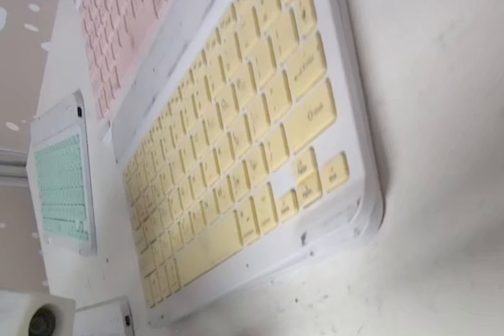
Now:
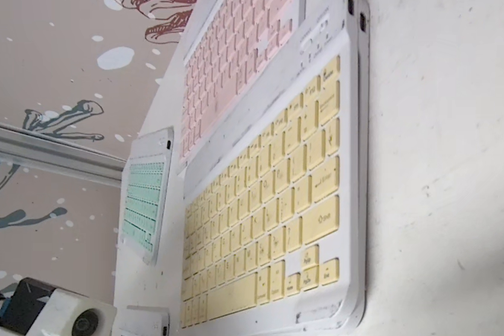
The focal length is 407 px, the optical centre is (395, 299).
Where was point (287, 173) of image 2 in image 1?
[251, 80]
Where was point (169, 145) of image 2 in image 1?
[81, 112]
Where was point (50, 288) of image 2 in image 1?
out of view
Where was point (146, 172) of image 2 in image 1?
[57, 153]
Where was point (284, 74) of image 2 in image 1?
out of view
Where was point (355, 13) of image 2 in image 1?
out of view
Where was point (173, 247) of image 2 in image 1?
[114, 226]
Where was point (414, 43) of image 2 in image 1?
out of view
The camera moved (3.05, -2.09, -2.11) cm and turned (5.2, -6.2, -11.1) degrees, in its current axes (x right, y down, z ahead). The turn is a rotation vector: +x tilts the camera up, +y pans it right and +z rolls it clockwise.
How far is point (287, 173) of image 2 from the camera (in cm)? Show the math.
In image 1: (251, 80)
Lens distortion: small, but non-square pixels can throw off triangulation
Estimated depth: about 21.8 cm
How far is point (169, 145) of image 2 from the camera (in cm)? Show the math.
In image 1: (81, 112)
Lens distortion: small, but non-square pixels can throw off triangulation
Estimated depth: about 46.6 cm
